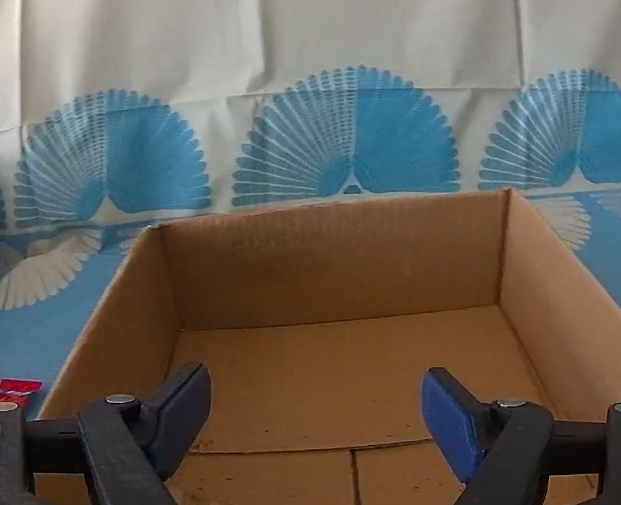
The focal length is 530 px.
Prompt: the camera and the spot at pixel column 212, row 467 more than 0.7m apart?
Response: No

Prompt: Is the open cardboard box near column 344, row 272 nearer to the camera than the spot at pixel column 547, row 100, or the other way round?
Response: open cardboard box near column 344, row 272

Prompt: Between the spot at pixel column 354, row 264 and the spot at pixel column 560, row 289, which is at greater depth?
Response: spot at pixel column 354, row 264

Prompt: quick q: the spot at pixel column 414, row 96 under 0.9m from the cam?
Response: Yes

